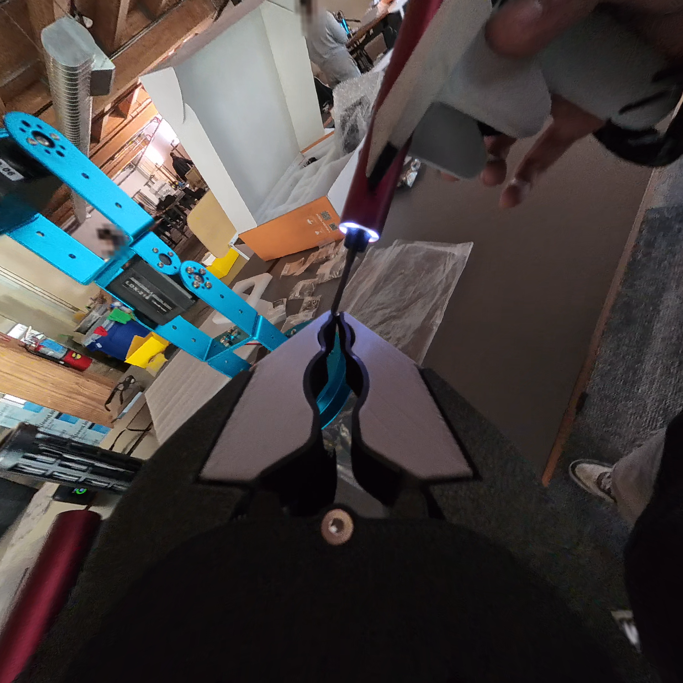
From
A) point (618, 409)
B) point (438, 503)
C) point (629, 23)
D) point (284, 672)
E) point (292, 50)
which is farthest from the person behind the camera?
point (618, 409)

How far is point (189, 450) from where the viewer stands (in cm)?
6.9

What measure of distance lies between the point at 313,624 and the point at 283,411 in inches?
1.80

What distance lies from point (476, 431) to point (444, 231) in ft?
1.213

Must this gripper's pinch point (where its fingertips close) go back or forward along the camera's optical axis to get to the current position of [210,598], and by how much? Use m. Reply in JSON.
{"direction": "back", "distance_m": 0.110}

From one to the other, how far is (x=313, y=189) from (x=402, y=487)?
629 millimetres

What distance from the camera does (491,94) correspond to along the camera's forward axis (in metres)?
0.112

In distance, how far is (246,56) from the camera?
21.66 inches

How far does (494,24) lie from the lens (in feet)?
0.336

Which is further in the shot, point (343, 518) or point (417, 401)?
point (417, 401)

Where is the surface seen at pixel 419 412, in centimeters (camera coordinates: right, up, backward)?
(2.2, -2.0, -8.0)

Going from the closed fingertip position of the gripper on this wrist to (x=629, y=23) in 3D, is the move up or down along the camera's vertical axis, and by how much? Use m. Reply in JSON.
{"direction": "up", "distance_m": 0.124}

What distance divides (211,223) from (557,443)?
1458 millimetres

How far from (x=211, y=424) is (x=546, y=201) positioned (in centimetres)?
39.5

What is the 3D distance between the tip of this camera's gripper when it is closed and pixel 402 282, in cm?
24.2

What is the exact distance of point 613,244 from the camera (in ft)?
0.815

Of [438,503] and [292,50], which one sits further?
[292,50]

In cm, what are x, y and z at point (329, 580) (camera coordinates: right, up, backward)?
(-0.2, -3.8, -4.5)

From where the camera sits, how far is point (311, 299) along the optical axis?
0.478 metres

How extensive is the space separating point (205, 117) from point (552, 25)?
22.76 inches

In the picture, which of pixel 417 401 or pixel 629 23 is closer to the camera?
pixel 417 401

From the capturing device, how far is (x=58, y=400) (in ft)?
6.732

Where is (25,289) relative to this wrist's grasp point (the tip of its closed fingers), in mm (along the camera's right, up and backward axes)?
(-4896, 788, -4291)

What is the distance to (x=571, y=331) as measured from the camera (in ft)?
0.751

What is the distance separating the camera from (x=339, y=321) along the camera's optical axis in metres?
0.125

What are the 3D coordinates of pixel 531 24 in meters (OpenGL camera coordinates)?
(0.066, 0.110, -0.100)

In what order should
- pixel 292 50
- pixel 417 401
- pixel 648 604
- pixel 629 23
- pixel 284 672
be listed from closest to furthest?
1. pixel 284 672
2. pixel 417 401
3. pixel 629 23
4. pixel 648 604
5. pixel 292 50
